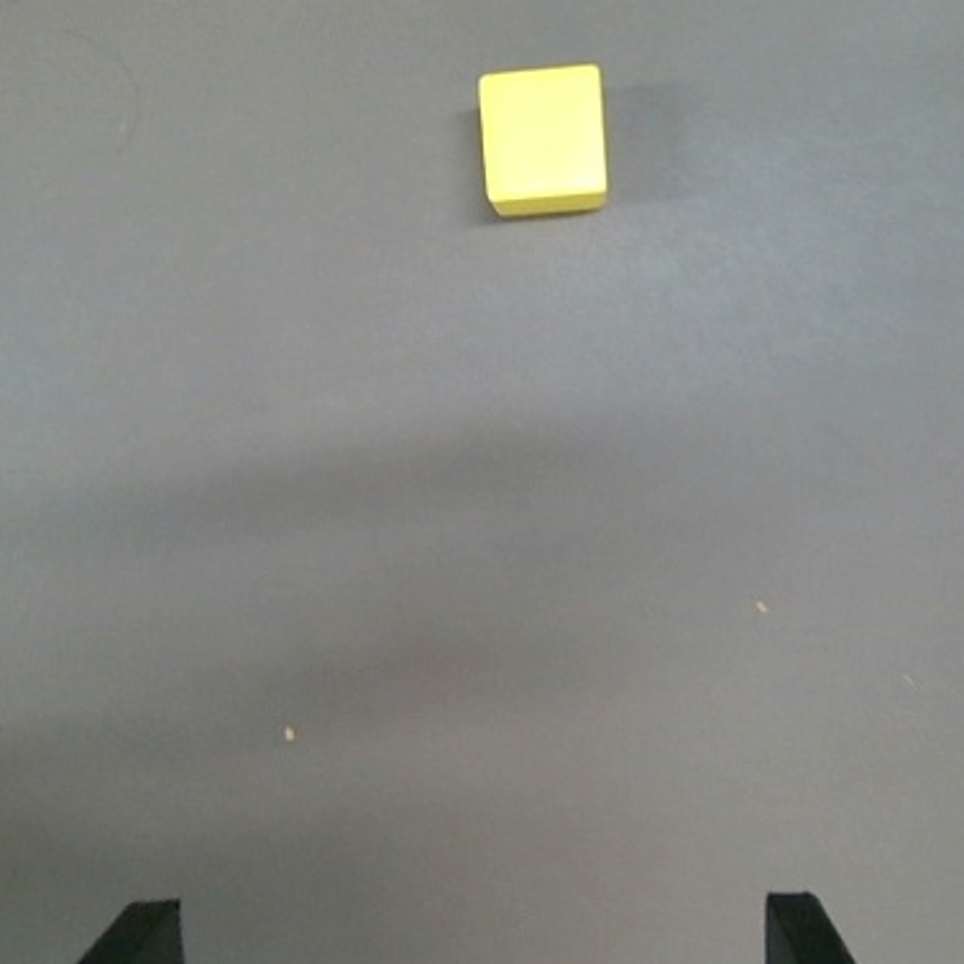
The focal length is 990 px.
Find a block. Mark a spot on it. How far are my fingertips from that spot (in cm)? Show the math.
Where the fingertips would meet: at (475, 914), depth: about 16.4 cm
Block: at (543, 136), depth: about 40.3 cm
Forward = object depth - fingertip depth = 40.3 - 16.4 = 23.9 cm
Right of the fingertips: about 1.2 cm
Down from the fingertips: about -23.0 cm
Straight-line distance = sqrt(forward^2 + right^2 + down^2) = sqrt(23.9^2 + 1.2^2 + (-23.0)^2) = 33.2 cm
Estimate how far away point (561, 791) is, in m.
0.508
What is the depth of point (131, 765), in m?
0.516
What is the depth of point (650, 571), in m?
0.483
